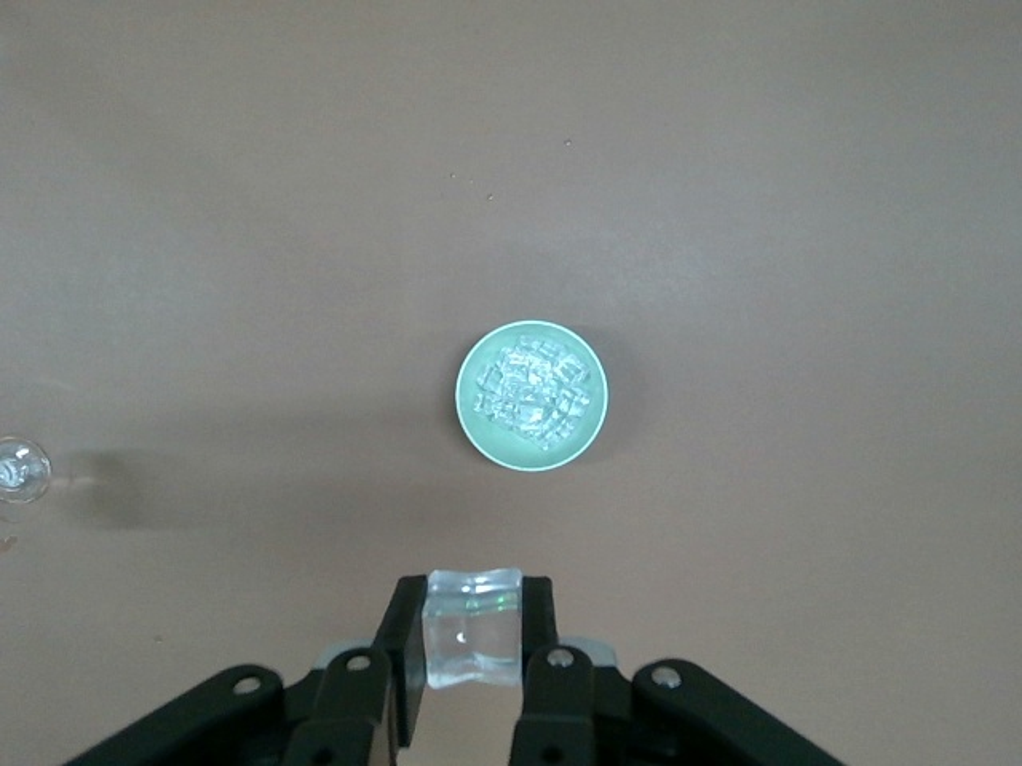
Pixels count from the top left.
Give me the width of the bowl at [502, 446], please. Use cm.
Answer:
13.7
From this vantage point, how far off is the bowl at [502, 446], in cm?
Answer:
57.5
